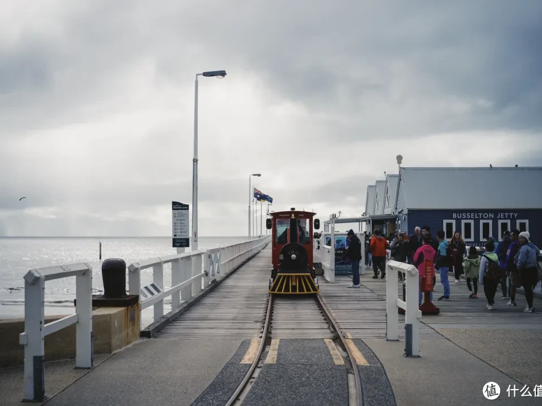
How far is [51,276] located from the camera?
6.00m

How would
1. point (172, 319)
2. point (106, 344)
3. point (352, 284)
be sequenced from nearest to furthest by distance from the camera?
1. point (106, 344)
2. point (172, 319)
3. point (352, 284)

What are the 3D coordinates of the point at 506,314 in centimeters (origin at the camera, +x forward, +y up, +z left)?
(1143, -252, -533)

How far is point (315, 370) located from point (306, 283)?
914 cm

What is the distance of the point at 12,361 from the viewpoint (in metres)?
7.32

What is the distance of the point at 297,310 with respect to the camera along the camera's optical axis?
12.7 metres

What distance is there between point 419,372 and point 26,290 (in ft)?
15.9

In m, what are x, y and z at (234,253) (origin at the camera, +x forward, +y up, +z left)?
(26.09, -2.62, 1.86)

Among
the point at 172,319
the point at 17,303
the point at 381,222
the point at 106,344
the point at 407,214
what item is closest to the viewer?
the point at 106,344

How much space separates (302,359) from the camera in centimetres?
722

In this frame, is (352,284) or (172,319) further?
(352,284)

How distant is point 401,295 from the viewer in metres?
14.4

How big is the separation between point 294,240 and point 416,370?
12.2 metres

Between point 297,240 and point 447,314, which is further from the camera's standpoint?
point 297,240

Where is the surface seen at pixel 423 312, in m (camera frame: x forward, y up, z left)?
(11.33, -2.45, -3.41)

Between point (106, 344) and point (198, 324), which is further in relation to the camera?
point (198, 324)

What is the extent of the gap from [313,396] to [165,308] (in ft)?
69.3

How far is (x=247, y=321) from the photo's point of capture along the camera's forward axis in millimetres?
10870

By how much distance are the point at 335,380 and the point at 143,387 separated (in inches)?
90.0

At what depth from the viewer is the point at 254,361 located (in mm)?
7028

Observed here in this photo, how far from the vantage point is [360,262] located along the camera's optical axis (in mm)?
22261

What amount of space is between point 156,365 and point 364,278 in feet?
48.5

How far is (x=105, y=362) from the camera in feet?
23.4
